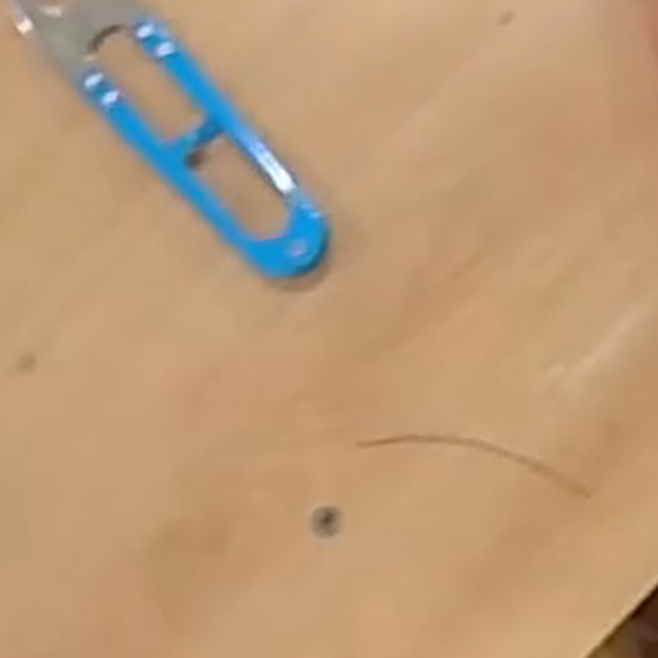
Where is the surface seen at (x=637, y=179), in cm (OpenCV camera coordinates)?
(7.8, -3.8, 36.9)

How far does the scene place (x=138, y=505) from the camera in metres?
0.38

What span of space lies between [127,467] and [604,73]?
16.2 centimetres

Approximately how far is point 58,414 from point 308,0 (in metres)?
0.13

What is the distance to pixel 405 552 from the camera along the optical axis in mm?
375

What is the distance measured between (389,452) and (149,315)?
0.07 m

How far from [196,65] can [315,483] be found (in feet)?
0.38

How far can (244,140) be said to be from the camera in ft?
1.25

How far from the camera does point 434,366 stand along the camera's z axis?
1.231 feet

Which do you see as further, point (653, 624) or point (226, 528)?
point (653, 624)

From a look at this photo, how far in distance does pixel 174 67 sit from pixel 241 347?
7.7cm

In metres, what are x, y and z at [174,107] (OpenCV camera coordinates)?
(-0.041, -0.059, 0.383)

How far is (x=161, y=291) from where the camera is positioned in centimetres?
38.3

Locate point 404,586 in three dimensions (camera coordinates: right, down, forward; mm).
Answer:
(19, 67, 375)

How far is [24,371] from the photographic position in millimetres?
387

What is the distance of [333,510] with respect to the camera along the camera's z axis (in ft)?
1.24

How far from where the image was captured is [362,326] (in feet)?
1.24

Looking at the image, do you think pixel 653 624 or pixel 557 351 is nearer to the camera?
pixel 557 351

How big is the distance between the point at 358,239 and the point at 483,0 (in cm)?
7.0

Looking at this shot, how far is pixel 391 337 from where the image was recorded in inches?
14.83
